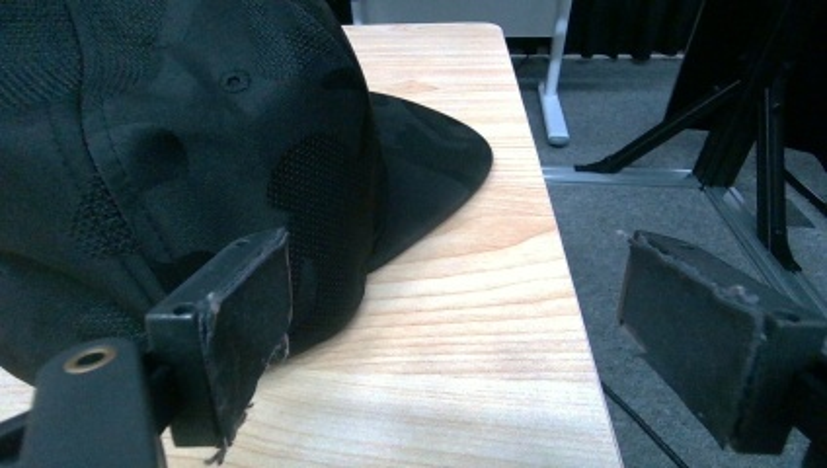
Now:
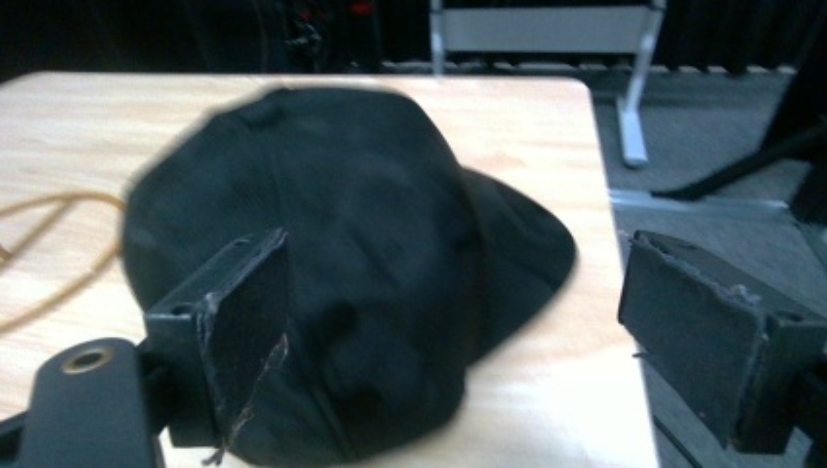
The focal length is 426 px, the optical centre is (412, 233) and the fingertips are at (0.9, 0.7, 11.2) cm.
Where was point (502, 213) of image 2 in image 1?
[411, 126]
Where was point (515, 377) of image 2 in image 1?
[425, 272]
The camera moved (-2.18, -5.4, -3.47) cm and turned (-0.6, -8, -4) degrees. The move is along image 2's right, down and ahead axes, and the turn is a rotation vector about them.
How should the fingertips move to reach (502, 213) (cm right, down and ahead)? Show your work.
Match in image 1: (411, 126)
Lens distortion: small
Without the rotation = (411, 126) rotated by (0.6, 8, 4) degrees = (479, 122)
Parallax in y = 122 - 213 = -91 px
Pixels from centre = 122 - 233 = -111 px
Depth = (focal length * move down - pixels from centre * move ahead) / parallax = (426 * (-5.4) - (-111) * (-3.47)) / (-91) = (-2300.4 - 385.17) / (-91) = -2685.57 / (-91) = 29.5 cm
Right of the camera = (x - centre x) * depth / focal length = (502 - 412) * 29.5 / 426 = 6.2 cm
Down from the camera = (y - centre y) * depth / focal length = (213 - 233) * 29.5 / 426 = -1.4 cm
Offset = (right, down, depth) - fingertips = (6.2, -1.4, 29.5) - (0.9, 0.7, 11.2) = (5.3, -2.1, 18.3) cm
If I closed now, would that point be between the fingertips? no
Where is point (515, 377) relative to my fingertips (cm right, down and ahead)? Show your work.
Match in image 1: (425, 272)
Lens distortion: small
Without the rotation = (425, 272) rotated by (0.6, 8, 4) degrees = (482, 271)
Parallax in y = 271 - 377 = -106 px
Pixels from centre = 271 - 233 = 38 px
Depth = (focal length * move down - pixels from centre * move ahead) / parallax = (426 * (-5.4) - 38 * (-3.47)) / (-106) = (-2300.4 - (-131.86)) / (-106) = -2168.54 / (-106) = 20.5 cm
Right of the camera = (x - centre x) * depth / focal length = (515 - 412) * 20.5 / 426 = 5.0 cm
Down from the camera = (y - centre y) * depth / focal length = (377 - 233) * 20.5 / 426 = 6.9 cm
Offset = (right, down, depth) - fingertips = (5.0, 6.9, 20.5) - (0.9, 0.7, 11.2) = (4.1, 6.2, 9.3) cm
If I closed now, would that point be between the fingertips? no
